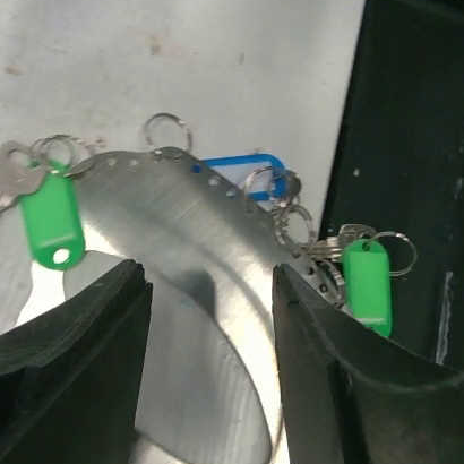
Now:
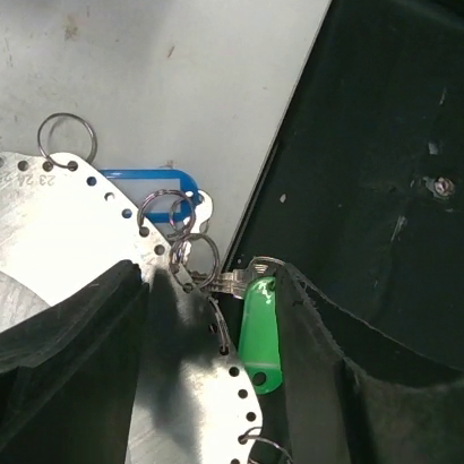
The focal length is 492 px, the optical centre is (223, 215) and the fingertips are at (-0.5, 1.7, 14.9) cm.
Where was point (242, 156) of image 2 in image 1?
[317, 139]
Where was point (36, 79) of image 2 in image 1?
[131, 90]
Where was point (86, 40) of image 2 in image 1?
[169, 54]
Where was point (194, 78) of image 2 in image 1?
[264, 78]
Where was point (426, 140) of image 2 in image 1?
out of view
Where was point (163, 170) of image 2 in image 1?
[254, 155]
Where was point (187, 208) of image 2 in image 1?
[280, 186]
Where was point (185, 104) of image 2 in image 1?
[261, 100]
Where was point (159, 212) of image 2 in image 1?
[257, 191]
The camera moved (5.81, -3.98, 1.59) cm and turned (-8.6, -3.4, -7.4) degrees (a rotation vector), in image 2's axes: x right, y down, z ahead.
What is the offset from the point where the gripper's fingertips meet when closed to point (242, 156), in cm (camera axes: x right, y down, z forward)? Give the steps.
In image 1: (317, 139)
Lens distortion: small
With the camera's turn undone = (317, 139) rotated by (8.6, 3.4, 7.4) degrees = (366, 75)
Shift in x = 366 - 242 = 124 px
Pixels from centre = 366 - 223 = 143 px
Depth = (focal length * move right - pixels from centre * move ahead) / shift = (492 * 5.81 - 143 * 1.59) / 124 = (2858.52 - 227.37) / 124 = 2631.15 / 124 = 21.2 cm
Right of the camera = (x - centre x) * depth / focal length = (242 - 223) * 21.2 / 492 = 0.8 cm
Down from the camera = (y - centre y) * depth / focal length = (156 - 215) * 21.2 / 492 = -2.5 cm
Offset = (right, down, depth) - fingertips = (0.8, -2.5, 21.2) - (-0.5, 1.7, 14.9) = (1.3, -4.2, 6.3) cm
Would closing now pinch that exact spot? no
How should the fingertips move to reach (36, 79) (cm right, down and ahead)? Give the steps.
In image 1: (131, 90)
Lens distortion: small
With the camera's turn undone = (131, 90) rotated by (8.6, 3.4, 7.4) degrees = (179, 0)
Shift in x = 179 - 36 = 143 px
Pixels from centre = 179 - 223 = -44 px
Depth = (focal length * move right - pixels from centre * move ahead) / shift = (492 * 5.81 - (-44) * 1.59) / 143 = (2858.52 - (-69.96)) / 143 = 2928.48 / 143 = 20.5 cm
Right of the camera = (x - centre x) * depth / focal length = (36 - 223) * 20.5 / 492 = -7.8 cm
Down from the camera = (y - centre y) * depth / focal length = (79 - 215) * 20.5 / 492 = -5.7 cm
Offset = (right, down, depth) - fingertips = (-7.8, -5.7, 20.5) - (-0.5, 1.7, 14.9) = (-7.3, -7.4, 5.6) cm
Would closing now pinch that exact spot? no
